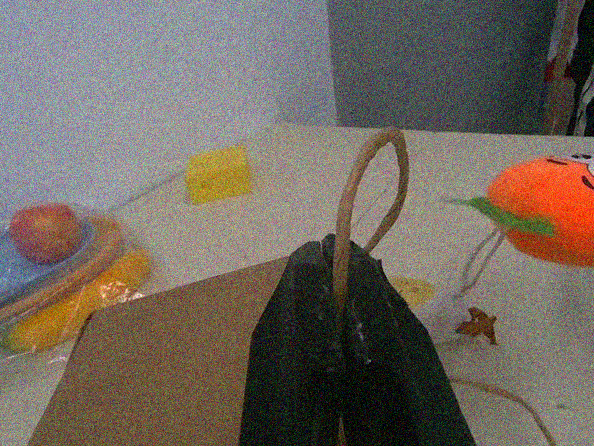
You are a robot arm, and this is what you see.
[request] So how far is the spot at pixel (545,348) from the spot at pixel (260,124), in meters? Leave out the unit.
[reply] 0.719
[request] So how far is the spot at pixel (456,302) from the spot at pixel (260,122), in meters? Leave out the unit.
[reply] 0.680
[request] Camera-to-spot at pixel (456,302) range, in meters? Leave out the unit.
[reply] 0.269
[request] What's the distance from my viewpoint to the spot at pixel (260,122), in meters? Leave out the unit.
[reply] 0.847
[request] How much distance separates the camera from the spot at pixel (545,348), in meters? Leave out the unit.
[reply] 0.268
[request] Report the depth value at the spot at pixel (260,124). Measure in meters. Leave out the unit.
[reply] 0.849
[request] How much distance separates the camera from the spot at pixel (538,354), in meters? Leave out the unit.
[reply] 0.266
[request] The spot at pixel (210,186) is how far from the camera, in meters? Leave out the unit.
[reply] 0.573
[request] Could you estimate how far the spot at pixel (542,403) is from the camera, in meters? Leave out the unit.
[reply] 0.236
